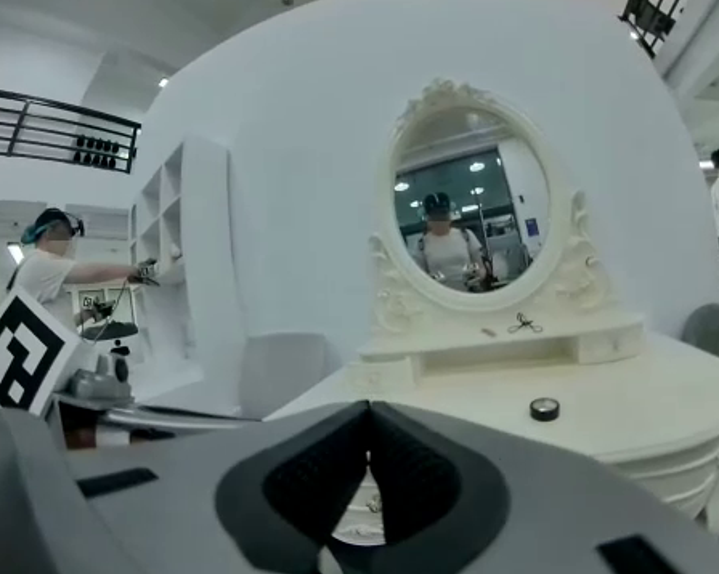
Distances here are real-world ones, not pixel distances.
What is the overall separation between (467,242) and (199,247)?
3.532 feet

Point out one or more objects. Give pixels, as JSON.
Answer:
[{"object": "oval mirror", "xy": [471, 209]}]

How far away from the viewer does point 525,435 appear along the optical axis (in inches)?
11.12

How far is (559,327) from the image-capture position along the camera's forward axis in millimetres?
449

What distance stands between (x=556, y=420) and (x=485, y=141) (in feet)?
2.361

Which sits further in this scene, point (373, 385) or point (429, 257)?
point (429, 257)

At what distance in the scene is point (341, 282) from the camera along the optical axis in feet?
2.788

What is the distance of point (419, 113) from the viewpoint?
0.633 meters

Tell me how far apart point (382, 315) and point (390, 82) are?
81.2 cm

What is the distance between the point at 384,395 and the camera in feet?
1.766

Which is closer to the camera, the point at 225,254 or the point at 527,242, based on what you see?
the point at 527,242

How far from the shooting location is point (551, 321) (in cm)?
50.4

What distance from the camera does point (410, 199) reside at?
71.0cm

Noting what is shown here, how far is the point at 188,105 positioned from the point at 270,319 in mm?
1913

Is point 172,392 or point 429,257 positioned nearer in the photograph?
point 429,257

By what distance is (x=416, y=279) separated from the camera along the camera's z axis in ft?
2.206

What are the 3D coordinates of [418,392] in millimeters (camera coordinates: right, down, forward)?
(131, 240, 516)

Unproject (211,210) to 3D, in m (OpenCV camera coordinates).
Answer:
(-0.714, -0.361, 1.037)
